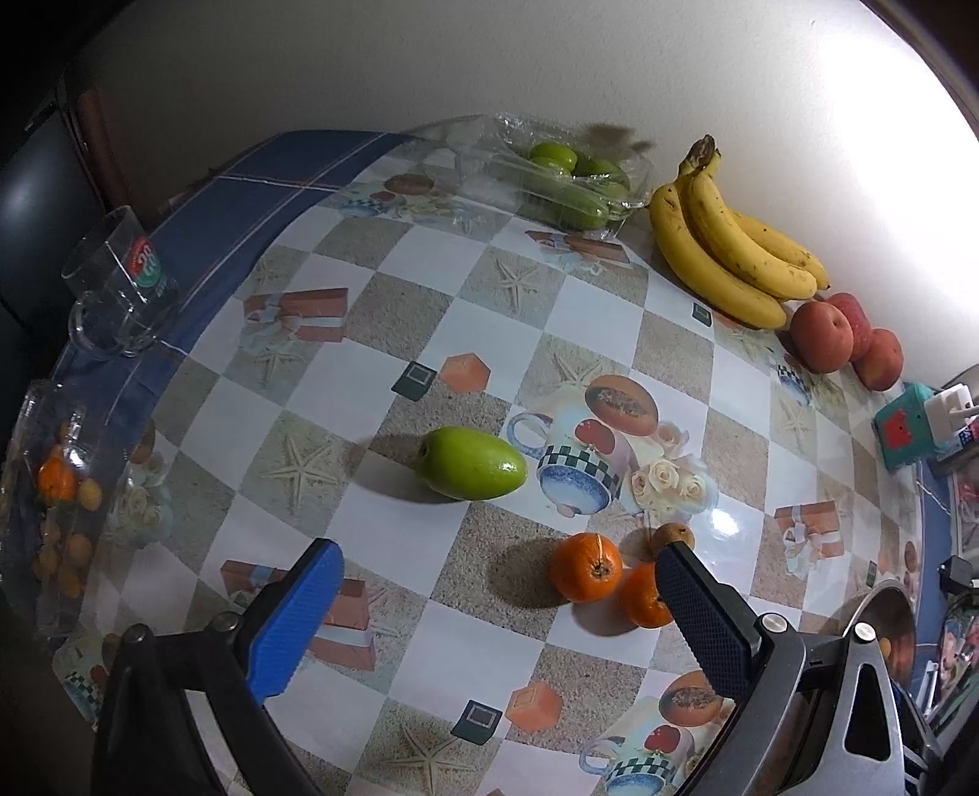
The longest side of the green fruit at 464,463 is approximately 5.5 cm.
The breadth of the green fruit at 464,463 is about 3.5 cm.
The green fruit at 464,463 sits 17.8 cm from the camera.
